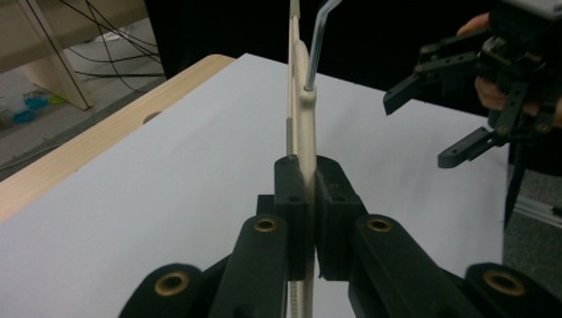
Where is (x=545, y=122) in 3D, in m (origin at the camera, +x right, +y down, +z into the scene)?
(0.187, -0.025, 0.200)

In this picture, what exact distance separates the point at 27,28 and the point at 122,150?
1.22 m

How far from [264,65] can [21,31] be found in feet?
4.01

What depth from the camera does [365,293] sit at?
6.9 centimetres

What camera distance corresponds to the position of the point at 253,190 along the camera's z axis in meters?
0.36

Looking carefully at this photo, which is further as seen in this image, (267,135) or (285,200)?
(267,135)

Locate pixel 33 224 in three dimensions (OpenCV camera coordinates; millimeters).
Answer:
(-279, 75, 323)

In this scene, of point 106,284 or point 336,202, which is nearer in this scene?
point 336,202

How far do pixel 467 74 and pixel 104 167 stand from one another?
430mm

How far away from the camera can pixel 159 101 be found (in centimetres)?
51.8

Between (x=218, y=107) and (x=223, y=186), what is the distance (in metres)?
0.16

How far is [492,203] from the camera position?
1.119 ft

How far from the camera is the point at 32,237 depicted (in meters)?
0.31

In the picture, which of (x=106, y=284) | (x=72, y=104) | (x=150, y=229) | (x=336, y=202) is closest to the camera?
(x=336, y=202)

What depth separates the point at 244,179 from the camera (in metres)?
0.37

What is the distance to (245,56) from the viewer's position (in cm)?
58.8

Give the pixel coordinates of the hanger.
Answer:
[305,125]

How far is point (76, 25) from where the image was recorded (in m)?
1.28
